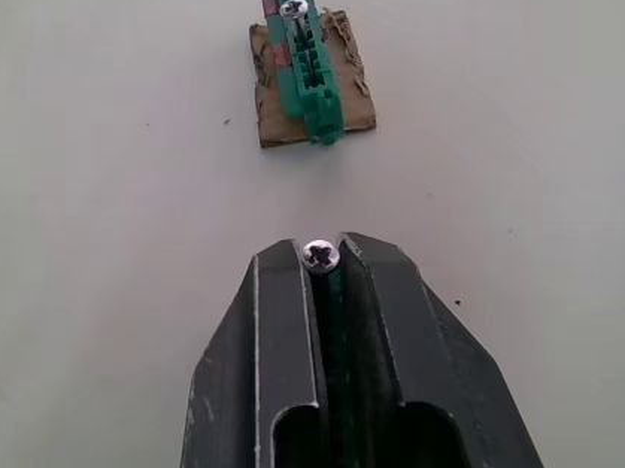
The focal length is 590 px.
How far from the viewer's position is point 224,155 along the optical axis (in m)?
0.129

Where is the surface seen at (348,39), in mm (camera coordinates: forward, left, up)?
(140, -8, 46)

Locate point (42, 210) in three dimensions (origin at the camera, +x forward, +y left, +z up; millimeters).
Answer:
(125, 60, 5)

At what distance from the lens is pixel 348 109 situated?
0.427 feet

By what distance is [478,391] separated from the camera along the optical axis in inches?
2.57

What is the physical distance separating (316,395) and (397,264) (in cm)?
2.5

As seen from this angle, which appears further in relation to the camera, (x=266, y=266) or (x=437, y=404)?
(x=266, y=266)

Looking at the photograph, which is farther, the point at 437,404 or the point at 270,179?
the point at 270,179

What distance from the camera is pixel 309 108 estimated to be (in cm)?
12.4

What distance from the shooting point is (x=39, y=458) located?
0.097 m

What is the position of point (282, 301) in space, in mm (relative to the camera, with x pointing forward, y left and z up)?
(75, 4, -9)

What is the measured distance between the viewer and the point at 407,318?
72 millimetres

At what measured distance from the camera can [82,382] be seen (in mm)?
103

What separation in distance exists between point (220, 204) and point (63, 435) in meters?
0.054

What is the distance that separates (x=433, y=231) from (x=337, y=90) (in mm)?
35

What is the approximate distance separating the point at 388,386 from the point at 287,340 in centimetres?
1.3

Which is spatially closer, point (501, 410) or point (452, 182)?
point (501, 410)

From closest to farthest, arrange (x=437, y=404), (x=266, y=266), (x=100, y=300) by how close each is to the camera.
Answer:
1. (x=437, y=404)
2. (x=266, y=266)
3. (x=100, y=300)

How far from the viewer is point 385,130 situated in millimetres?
128

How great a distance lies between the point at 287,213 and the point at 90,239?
4.2 cm

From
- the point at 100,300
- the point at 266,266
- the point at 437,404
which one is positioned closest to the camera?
the point at 437,404

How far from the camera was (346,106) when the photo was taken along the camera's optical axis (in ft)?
0.429
